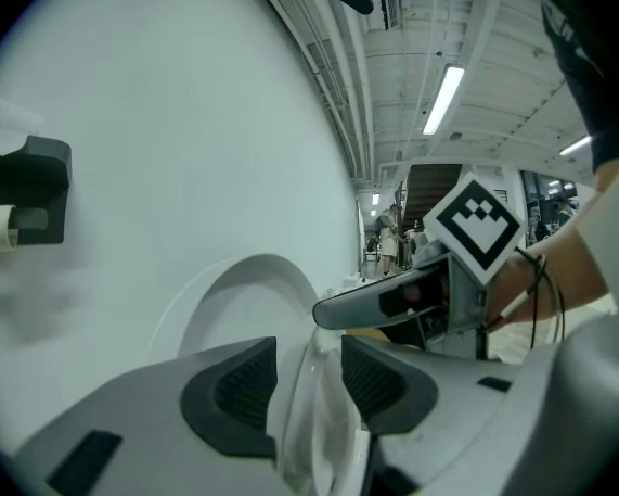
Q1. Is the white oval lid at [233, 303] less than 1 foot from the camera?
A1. yes

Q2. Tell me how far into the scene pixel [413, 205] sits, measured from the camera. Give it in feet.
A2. 12.7 feet

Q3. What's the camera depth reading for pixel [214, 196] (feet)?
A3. 1.1 feet

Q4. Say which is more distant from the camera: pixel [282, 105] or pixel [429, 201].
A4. pixel [429, 201]

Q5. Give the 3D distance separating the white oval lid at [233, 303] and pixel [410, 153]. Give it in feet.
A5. 12.6 feet

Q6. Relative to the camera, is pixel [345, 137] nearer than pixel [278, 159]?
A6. no

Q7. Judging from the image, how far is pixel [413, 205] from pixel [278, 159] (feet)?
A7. 14.4 feet

